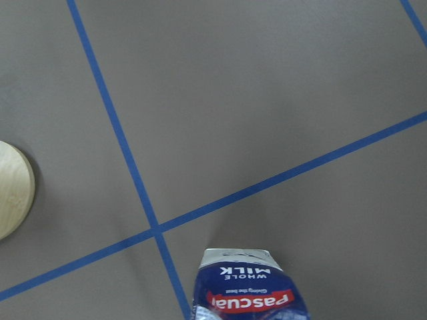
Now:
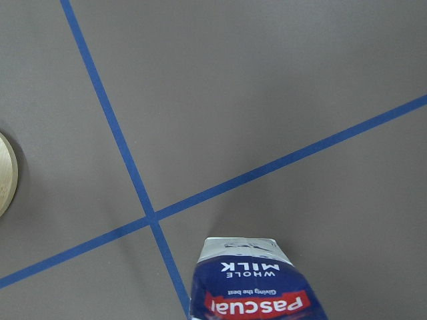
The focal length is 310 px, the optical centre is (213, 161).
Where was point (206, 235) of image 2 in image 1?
[206, 246]
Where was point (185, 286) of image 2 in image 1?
[185, 293]
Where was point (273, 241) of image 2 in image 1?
[267, 252]
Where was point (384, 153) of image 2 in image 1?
[367, 173]
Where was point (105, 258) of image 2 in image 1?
[112, 267]
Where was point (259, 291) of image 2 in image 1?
[253, 290]
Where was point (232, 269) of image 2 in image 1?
[230, 272]
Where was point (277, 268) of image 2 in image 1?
[269, 272]
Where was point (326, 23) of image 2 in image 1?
[314, 56]
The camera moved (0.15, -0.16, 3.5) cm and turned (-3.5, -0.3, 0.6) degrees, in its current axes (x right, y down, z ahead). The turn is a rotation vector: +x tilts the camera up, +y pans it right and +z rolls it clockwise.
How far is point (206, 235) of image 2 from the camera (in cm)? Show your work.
Match in image 1: (206, 246)
Lens distortion: small
Corrected for the turn = (206, 246) rotated by (3.5, 0.3, -0.6) degrees = (208, 226)
Disparity in y = 226 - 235 = -9 px, too small to triangulate
Estimated depth ~ 32.9 cm
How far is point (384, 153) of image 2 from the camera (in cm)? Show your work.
Match in image 1: (367, 173)
Lens distortion: small
Corrected for the turn = (367, 173) rotated by (3.5, 0.3, -0.6) degrees = (369, 152)
Disparity in x = 369 - 384 = -15 px
Pixels from centre = 369 - 213 = 156 px
Depth = (focal length * move right - pixels from centre * move ahead) / disparity = (310 * 0.15 - 156 * 3.5) / (-15) = (46.5 - 546) / (-15) = -499.5 / (-15) = 33.3 cm
